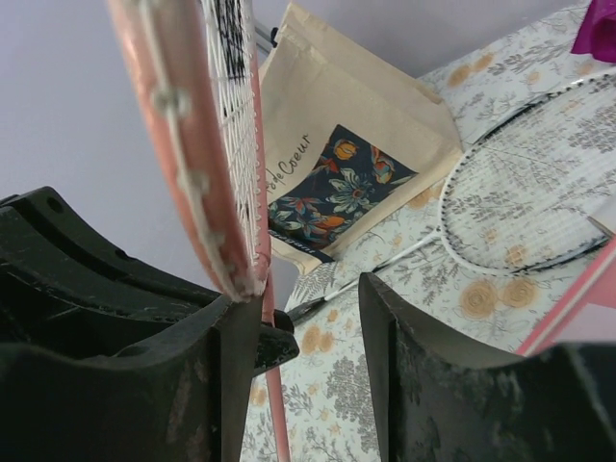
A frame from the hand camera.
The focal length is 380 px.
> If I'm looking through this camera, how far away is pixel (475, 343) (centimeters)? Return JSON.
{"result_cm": 8.0}
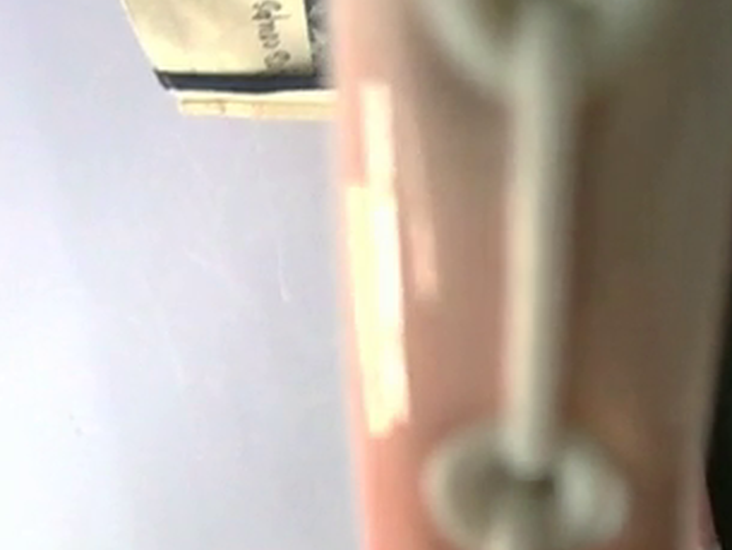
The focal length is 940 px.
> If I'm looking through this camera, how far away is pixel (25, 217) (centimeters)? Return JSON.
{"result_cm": 84.9}
